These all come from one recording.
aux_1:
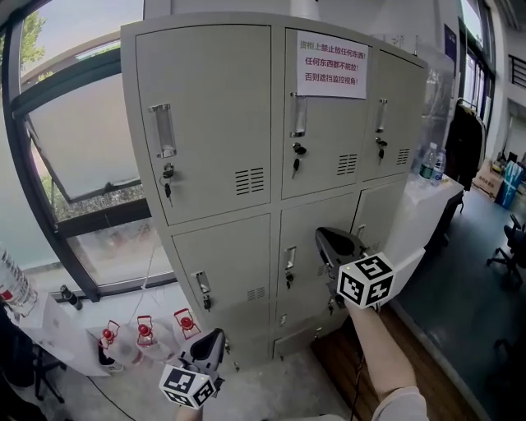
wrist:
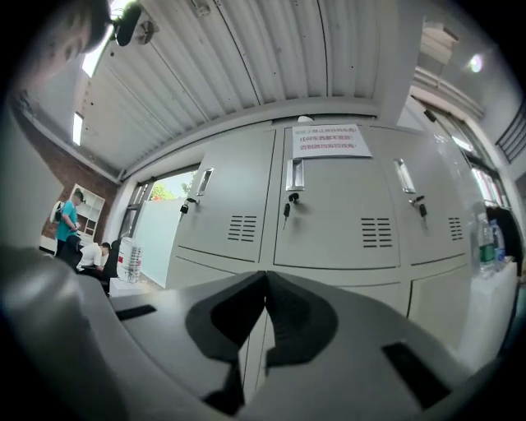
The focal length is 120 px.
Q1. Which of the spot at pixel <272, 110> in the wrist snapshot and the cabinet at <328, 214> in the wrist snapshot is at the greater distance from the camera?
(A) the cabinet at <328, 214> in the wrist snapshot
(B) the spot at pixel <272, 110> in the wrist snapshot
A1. B

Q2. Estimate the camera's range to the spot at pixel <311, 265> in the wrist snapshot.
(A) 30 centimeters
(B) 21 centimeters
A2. B

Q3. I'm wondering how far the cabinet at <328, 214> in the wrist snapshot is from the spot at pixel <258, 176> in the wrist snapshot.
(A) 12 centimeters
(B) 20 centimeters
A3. B

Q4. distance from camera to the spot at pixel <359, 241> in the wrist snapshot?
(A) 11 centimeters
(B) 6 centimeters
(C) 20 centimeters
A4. C

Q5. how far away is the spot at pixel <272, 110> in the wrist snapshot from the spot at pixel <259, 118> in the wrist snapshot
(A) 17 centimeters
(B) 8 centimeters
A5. A

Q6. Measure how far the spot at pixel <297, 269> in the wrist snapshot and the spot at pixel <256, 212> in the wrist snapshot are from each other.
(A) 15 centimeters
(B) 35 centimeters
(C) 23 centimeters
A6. A

